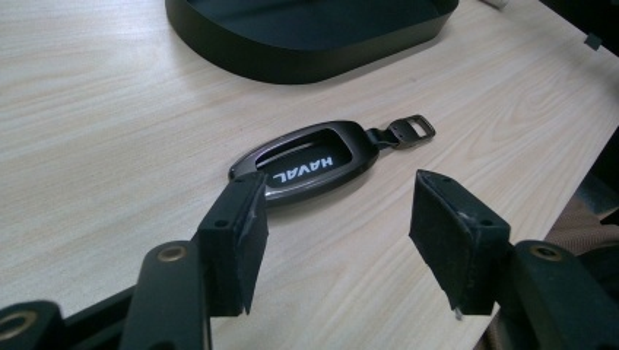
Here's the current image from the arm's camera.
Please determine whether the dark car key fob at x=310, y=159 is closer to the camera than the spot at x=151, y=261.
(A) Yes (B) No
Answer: B
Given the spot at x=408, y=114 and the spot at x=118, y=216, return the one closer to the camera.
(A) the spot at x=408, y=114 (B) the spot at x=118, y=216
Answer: B
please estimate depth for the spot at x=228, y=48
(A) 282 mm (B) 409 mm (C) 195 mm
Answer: C
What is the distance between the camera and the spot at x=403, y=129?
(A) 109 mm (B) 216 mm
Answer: B
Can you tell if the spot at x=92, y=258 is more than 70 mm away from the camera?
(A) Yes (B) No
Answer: A
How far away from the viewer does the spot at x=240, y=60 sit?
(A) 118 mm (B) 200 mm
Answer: B
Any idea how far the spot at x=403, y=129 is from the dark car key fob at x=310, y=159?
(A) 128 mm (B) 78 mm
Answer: B
